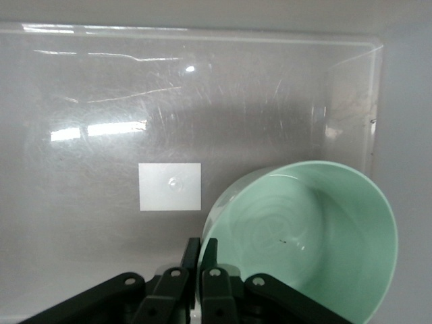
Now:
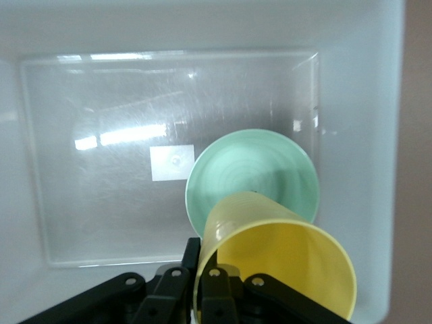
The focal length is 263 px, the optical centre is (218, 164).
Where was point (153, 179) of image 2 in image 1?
[141, 208]
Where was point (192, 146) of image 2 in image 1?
[198, 165]
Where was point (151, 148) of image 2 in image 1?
[141, 165]
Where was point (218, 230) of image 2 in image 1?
moved
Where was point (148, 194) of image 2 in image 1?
[133, 228]
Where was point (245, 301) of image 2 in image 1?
on the gripper
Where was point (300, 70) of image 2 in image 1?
[355, 67]
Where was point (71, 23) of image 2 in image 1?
out of view
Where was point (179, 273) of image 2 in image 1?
on the gripper
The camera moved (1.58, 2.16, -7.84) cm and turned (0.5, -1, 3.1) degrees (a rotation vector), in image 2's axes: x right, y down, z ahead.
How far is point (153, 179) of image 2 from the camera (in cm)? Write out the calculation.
Same point in image 1: (141, 208)
Lens distortion: small
Corrected for the turn = (141, 208) rotated by (-0.5, 1, -3.1) degrees = (148, 214)
Disparity in y = 214 − 179 = 35 px
Pixels from centre = 214 − 164 = 50 px
Depth = (focal length × move down − pixels from centre × move ahead) / disparity = (263 × 2.16 − 50 × (-7.84)) / 35 = (568.08 − (-392)) / 35 = 960.08 / 35 = 27.4 cm
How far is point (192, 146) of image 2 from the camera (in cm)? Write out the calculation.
Same point in image 1: (198, 165)
Lens distortion: small
Corrected for the turn = (198, 165) rotated by (-0.5, 1, -3.1) degrees = (203, 168)
Disparity in y = 168 − 146 = 22 px
Pixels from centre = 168 − 164 = 4 px
Depth = (focal length × move down − pixels from centre × move ahead) / disparity = (263 × 2.16 − 4 × (-7.84)) / 22 = (568.08 − (-31.36)) / 22 = 599.44 / 22 = 27.2 cm
